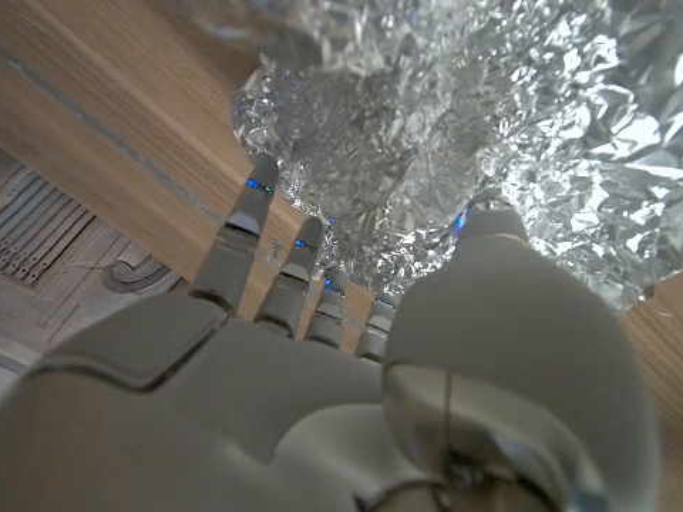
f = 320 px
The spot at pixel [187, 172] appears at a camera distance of 0.275 meters.
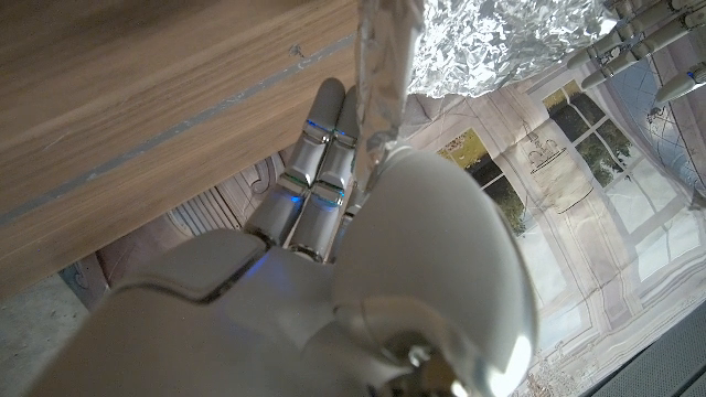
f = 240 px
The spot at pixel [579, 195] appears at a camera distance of 0.565 meters.
